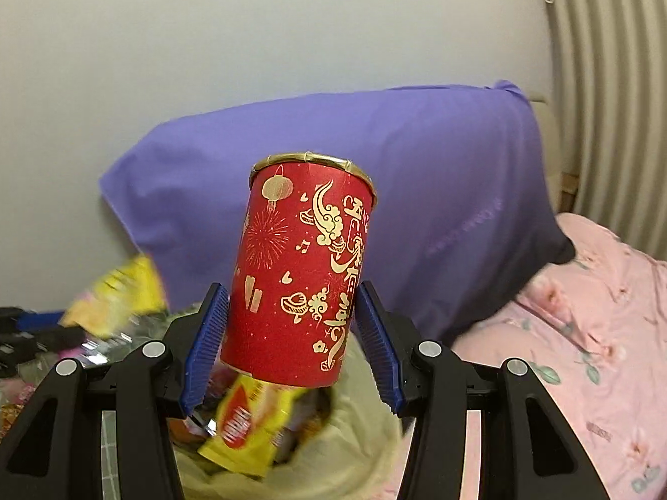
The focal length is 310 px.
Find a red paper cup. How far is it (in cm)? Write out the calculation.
Position in the image: (304, 230)
Edges: (237, 258), (358, 279)
Span in pixels = sqrt((358 - 237)**2 + (279 - 258)**2) = 123 px
Real span ~ 4.6 cm
Depth = focal length * real span / span in pixels = 310 * 4.6 / 123 = 11.6 cm
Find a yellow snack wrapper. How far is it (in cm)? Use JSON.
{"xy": [254, 410], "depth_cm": 22.1}
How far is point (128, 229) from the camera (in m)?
0.377
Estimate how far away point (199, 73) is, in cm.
40.1
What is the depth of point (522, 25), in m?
0.775
